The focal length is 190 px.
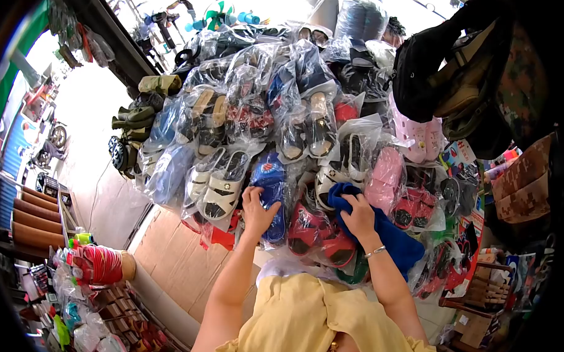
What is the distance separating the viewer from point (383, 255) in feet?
1.23

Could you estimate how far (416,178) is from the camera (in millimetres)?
507

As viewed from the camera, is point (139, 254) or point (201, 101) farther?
point (139, 254)

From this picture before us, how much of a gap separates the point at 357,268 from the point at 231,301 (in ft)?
1.15

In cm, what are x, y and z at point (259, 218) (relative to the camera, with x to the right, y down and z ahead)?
(-5.6, 10.9, 47.5)

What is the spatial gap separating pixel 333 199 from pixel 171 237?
4.897ft

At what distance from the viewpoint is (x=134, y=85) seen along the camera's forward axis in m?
0.76

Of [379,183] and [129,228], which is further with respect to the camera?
[129,228]

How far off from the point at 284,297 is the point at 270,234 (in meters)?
0.22

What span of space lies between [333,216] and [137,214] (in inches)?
71.13

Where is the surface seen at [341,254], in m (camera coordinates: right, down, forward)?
(0.164, 0.215, 0.473)

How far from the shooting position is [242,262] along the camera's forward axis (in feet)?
1.31

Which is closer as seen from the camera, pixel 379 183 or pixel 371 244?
pixel 371 244

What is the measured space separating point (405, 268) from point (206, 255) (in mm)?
1322

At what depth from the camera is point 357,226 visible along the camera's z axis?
43.3 cm

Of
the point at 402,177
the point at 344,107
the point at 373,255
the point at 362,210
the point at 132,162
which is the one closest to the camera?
the point at 373,255

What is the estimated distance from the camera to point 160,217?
1.42 metres

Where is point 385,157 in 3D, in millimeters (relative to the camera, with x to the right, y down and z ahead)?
(314, -56, 514)

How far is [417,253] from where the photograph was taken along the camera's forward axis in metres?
0.44

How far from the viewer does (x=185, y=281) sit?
119.2 cm

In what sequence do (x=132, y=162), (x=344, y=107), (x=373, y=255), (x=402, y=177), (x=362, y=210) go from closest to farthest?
(x=373, y=255) < (x=362, y=210) < (x=402, y=177) < (x=344, y=107) < (x=132, y=162)

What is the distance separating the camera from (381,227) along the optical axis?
0.44 meters

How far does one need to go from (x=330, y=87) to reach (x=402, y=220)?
484mm
